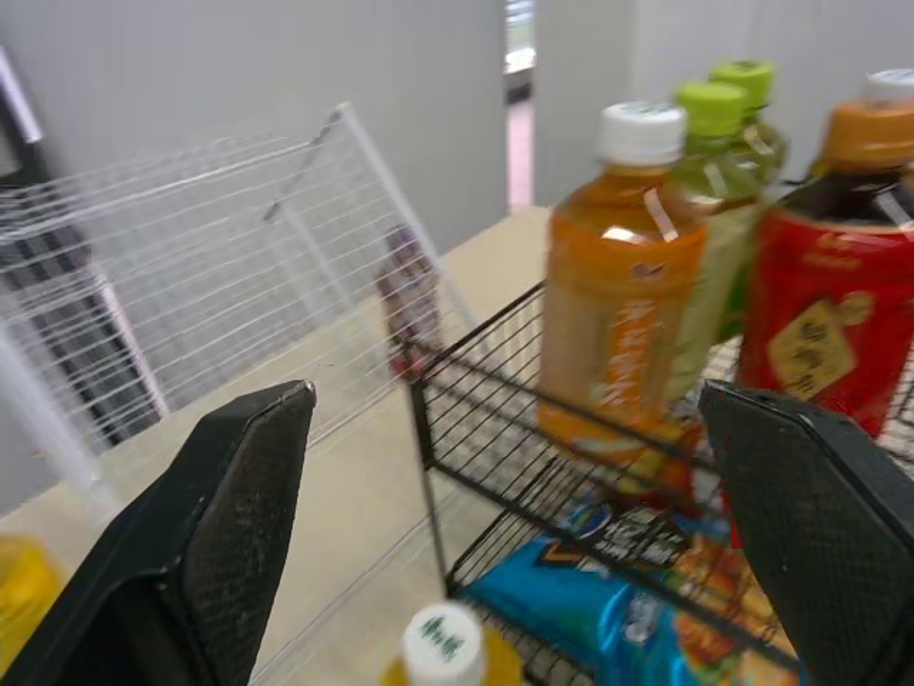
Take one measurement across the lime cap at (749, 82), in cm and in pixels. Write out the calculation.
True size ≈ 2.9 cm
Opposite edges: (711, 73), (770, 87)
Apparent size = √((770 − 711)² + (87 − 73)²) = 61 px
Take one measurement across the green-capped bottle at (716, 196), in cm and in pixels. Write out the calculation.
True size ≈ 11.9 cm
Opposite edges: (713, 343), (720, 83)
Apparent size = √((720 − 713)² + (343 − 83)²) = 260 px
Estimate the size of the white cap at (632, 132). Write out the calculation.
True size ≈ 2.9 cm
Opposite edges: (599, 131), (684, 136)
Apparent size = √((684 − 599)² + (136 − 131)²) = 85 px
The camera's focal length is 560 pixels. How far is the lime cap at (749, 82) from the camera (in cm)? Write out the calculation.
Depth = focal length × true size / apparent size = 560 × 2.9 / 61 = 26.6 cm
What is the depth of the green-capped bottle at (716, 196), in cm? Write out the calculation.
Depth = focal length × true size / apparent size = 560 × 11.9 / 260 = 25.6 cm
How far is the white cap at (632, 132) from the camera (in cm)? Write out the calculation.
Depth = focal length × true size / apparent size = 560 × 2.9 / 85 = 19.1 cm
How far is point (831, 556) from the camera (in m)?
0.07
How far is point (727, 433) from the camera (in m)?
0.09
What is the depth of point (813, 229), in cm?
20.6
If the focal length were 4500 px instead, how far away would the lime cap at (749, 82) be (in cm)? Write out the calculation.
Depth = focal length × true size / apparent size = 4500 × 2.9 / 61 = 213.9 cm
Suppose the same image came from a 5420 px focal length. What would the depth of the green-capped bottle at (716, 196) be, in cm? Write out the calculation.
Depth = focal length × true size / apparent size = 5420 × 11.9 / 260 = 248.1 cm
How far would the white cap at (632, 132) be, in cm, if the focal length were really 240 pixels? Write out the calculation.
Depth = focal length × true size / apparent size = 240 × 2.9 / 85 = 8.2 cm
